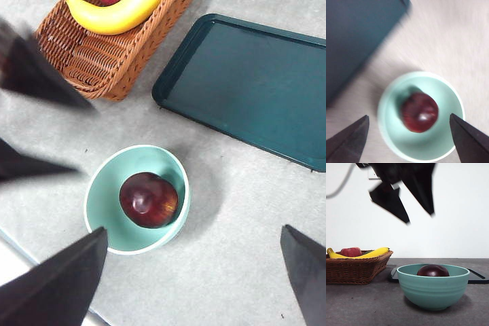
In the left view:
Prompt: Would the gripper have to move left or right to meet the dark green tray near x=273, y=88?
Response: right

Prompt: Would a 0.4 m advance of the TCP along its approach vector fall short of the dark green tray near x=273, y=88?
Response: no

